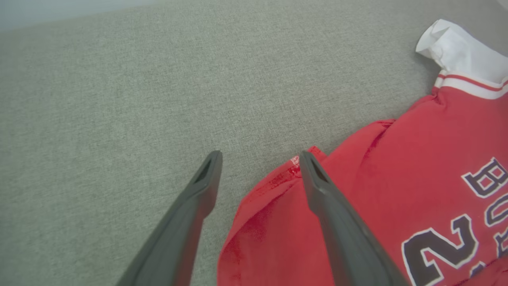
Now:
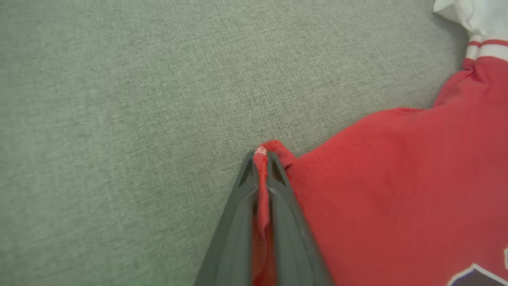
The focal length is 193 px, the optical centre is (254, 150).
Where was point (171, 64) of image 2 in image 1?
[236, 83]
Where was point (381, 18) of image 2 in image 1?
[371, 57]
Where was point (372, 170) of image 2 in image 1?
[355, 153]
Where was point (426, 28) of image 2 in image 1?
[406, 64]
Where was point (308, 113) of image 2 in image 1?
[317, 117]
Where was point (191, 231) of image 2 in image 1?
[247, 176]
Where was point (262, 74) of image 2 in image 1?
[289, 92]
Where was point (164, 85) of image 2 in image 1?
[232, 95]
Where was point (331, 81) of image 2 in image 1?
[332, 98]
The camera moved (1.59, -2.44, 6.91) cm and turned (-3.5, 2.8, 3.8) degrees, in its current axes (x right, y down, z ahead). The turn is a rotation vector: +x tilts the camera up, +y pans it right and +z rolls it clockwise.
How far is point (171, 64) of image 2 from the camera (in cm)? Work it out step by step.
Match in image 1: (236, 83)
Lens distortion: small
With the camera's turn undone = (236, 83) rotated by (3.5, -2.8, -3.8) degrees = (221, 71)
Parallax in x = 221 - 171 = 50 px
Pixels from centre = 221 - 254 = -33 px
Depth = (focal length × move right - pixels from centre × move ahead) / parallax = (193 × 1.59 - (-33) × 6.91) / 50 = (306.87 - (-228.03)) / 50 = 534.9 / 50 = 10.7 cm
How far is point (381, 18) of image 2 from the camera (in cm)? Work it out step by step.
Match in image 1: (371, 57)
Lens distortion: small
With the camera's turn undone = (371, 57) rotated by (3.5, -2.8, -3.8) degrees = (355, 37)
Parallax in x = 355 - 381 = -26 px
Pixels from centre = 355 - 254 = 101 px
Depth = (focal length × move right - pixels from centre × move ahead) / parallax = (193 × 1.59 - 101 × 6.91) / (-26) = (306.87 - 697.91) / (-26) = -391.04 / (-26) = 15.0 cm
